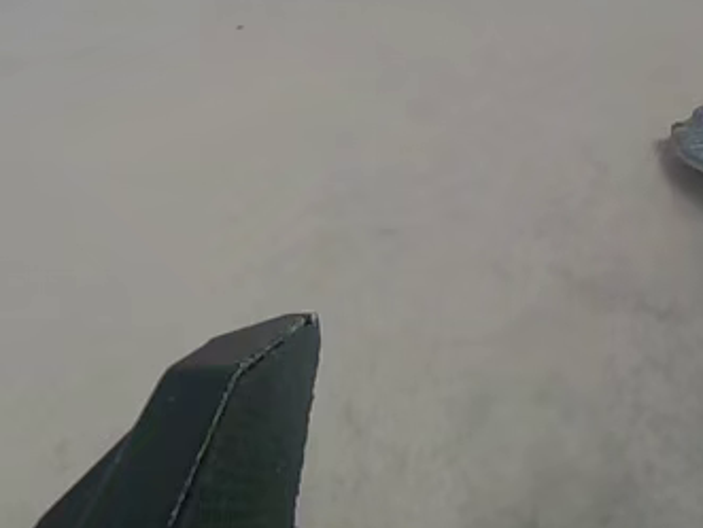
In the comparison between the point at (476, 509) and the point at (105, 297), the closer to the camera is the point at (476, 509).
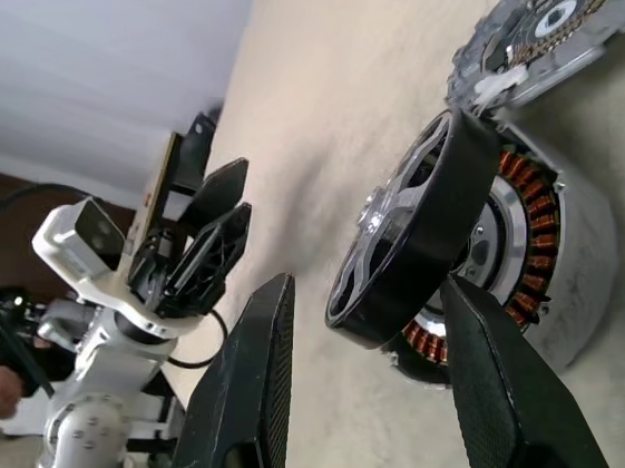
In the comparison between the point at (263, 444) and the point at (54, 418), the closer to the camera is the point at (263, 444).
